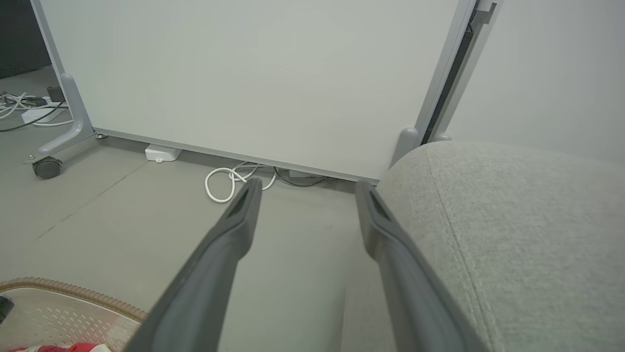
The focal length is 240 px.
The z-distance from the camera to point x=567, y=64 is 42.8 cm.
The distance from the camera to point x=97, y=108 exceeds that to point x=115, y=231 by 17.0 cm.
The segment joining point x=567, y=64 and point x=360, y=102 has a length of 40.6 cm.
